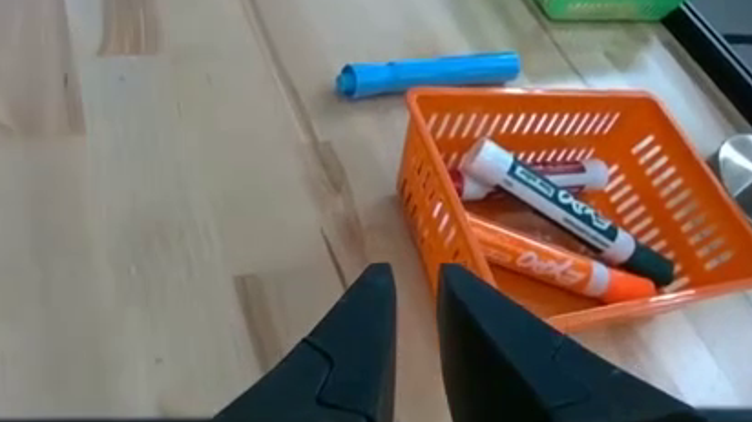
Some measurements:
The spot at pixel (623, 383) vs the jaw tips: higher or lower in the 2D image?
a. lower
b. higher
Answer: a.
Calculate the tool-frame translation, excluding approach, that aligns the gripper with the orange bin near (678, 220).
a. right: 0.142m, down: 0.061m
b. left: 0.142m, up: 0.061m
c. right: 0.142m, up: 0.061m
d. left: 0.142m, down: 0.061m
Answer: a.
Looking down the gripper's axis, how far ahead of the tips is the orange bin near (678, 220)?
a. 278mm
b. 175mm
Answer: b.
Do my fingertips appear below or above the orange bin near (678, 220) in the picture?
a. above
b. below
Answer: b.
